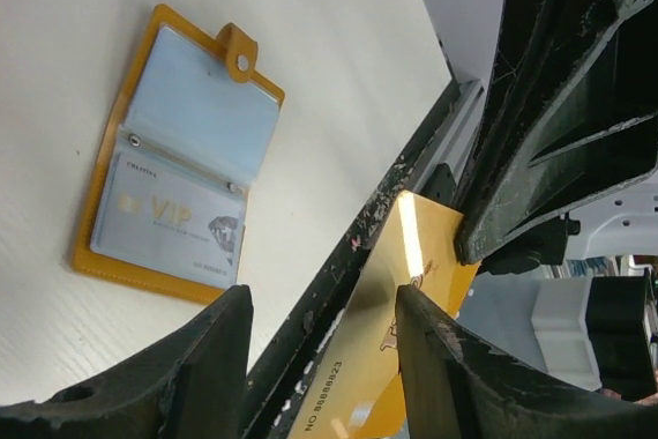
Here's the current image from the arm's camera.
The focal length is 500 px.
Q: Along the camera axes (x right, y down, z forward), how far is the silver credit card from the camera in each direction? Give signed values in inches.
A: (-3.6, -0.3, 11.2)
